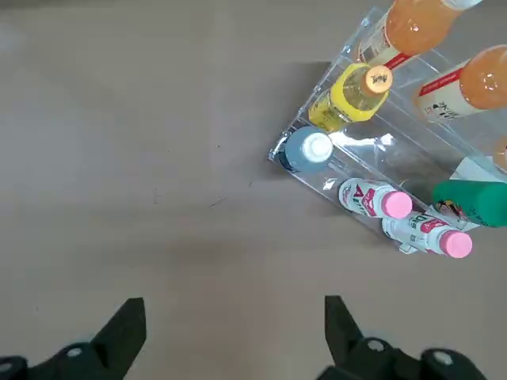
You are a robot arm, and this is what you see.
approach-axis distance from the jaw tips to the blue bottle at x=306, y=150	262 mm
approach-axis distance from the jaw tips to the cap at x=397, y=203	282 mm
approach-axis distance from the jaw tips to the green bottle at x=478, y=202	279 mm
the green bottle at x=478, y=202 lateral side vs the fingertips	right
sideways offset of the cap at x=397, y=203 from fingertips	right 211 mm
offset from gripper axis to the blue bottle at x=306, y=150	right 77 mm, then up 79 mm
